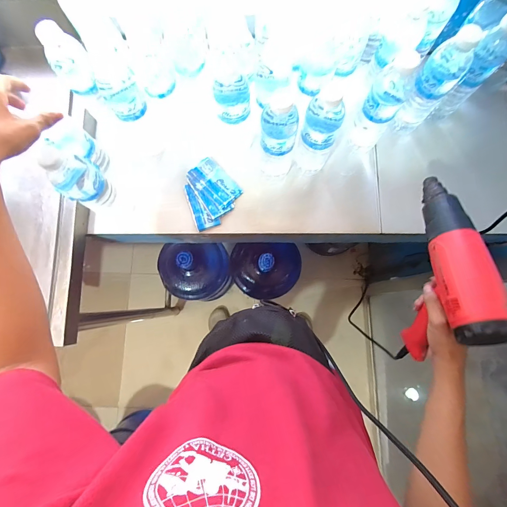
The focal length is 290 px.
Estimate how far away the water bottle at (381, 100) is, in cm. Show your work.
Edge pixels: (410, 50), (363, 150)
Actual size ≈ 19.6 cm
Size in the image = sqrt((410 - 363)^2 + (150 - 50)^2) = 110 px
Depth = focal length * actual size / size in the image = 290 * 19.6 / 110 = 51.7 cm
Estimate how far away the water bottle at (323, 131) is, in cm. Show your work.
Edge pixels: (338, 79), (307, 172)
Actual size ≈ 16.6 cm
Size in the image = sqrt((338 - 307)^2 + (172 - 79)^2) = 98 px
Depth = focal length * actual size / size in the image = 290 * 16.6 / 98 = 49.1 cm
